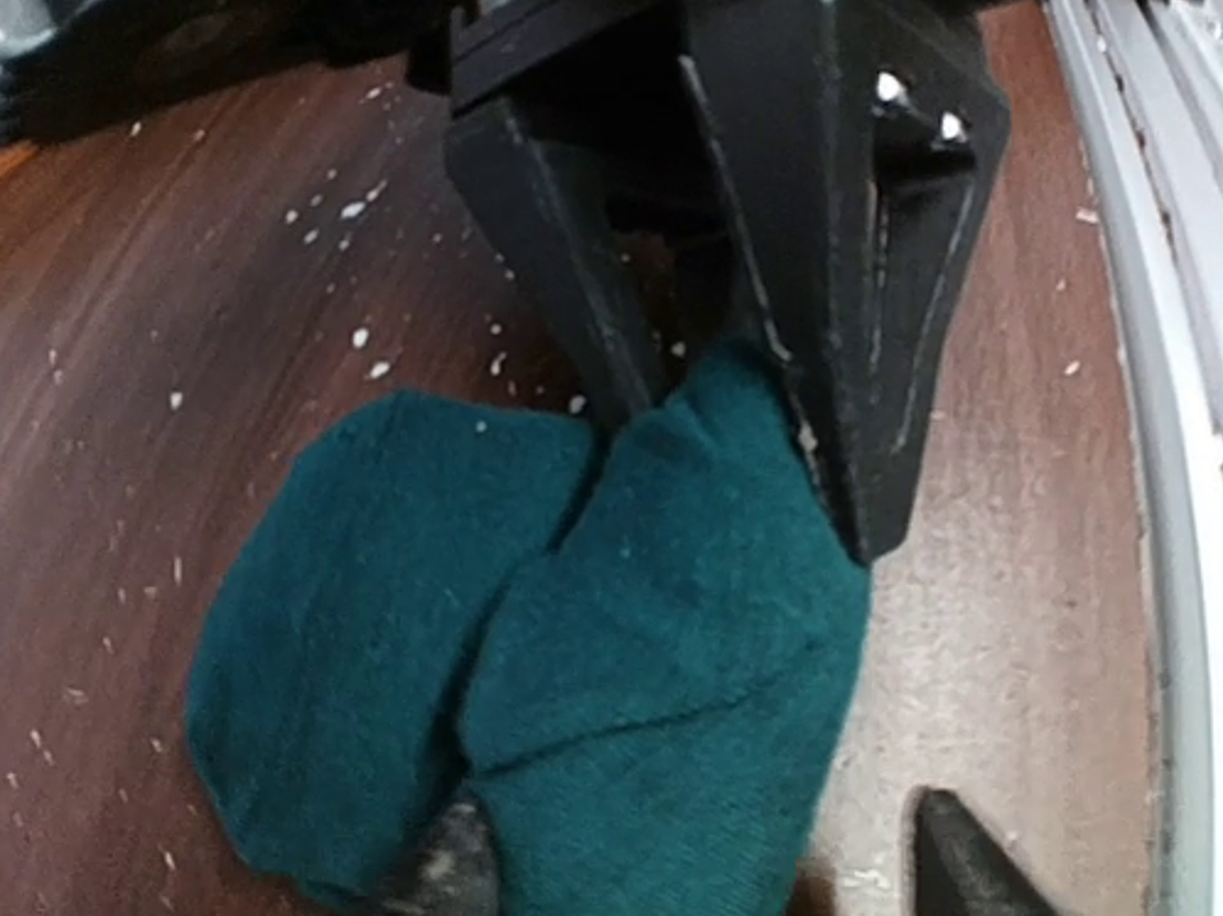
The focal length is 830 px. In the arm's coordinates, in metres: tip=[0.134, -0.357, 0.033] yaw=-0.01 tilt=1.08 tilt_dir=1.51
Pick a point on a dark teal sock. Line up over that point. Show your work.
Dark teal sock: at (352, 605)
Spot straight below the gripper: (708, 830)
Gap right in the image ≈ -0.052 m
Gap up in the image ≈ 0.030 m
Image right, in the arm's axes = (cos(yaw), sin(yaw)) = (cos(-0.01), sin(-0.01)) = (1.000, -0.010)
Image up, in the arm's axes = (-sin(yaw), cos(yaw)) = (0.010, 1.000)
Move = gap right × image right + gap up × image up = -0.052 × (1.000, -0.010) + 0.030 × (0.010, 1.000) = (-0.052, 0.031) m
New position = tip + move = (0.134, -0.357) + (-0.052, 0.031) = (0.082, -0.326) m
Length of the move = √((-0.052)² + 0.031²) = 0.061 m
Lined up to begin with (within 0.02 m)? 0.061 ≥ 0.02, so no
